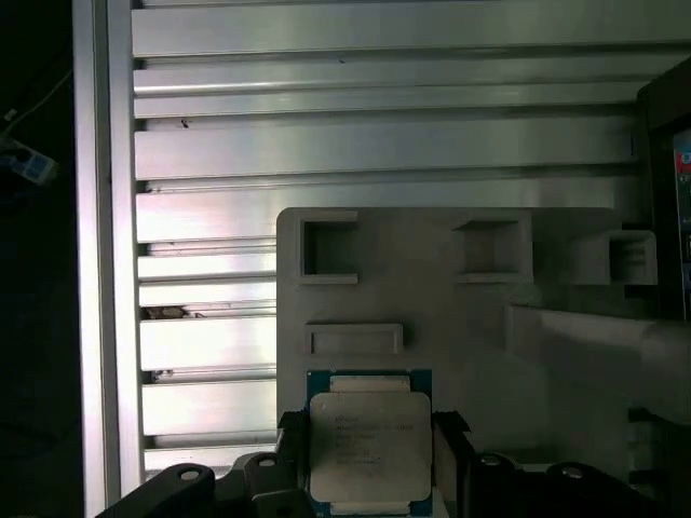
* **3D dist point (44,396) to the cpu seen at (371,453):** 122.6 cm
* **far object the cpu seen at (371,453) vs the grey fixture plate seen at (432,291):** The grey fixture plate
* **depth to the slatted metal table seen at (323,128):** 27.1 cm
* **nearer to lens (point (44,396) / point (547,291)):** Point (547,291)
